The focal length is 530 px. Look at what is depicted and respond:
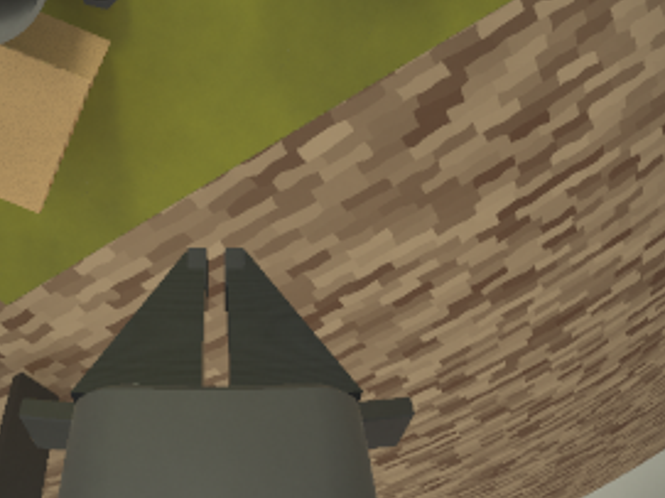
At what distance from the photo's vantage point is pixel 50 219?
0.363m

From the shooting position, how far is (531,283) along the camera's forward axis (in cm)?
155.8

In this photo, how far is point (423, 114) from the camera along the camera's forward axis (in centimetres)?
109.0

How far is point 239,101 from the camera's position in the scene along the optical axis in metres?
0.337

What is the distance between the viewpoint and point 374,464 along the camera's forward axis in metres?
2.165

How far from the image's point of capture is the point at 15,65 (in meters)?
0.220

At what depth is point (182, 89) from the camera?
0.322 meters

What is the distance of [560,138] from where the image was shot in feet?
4.005
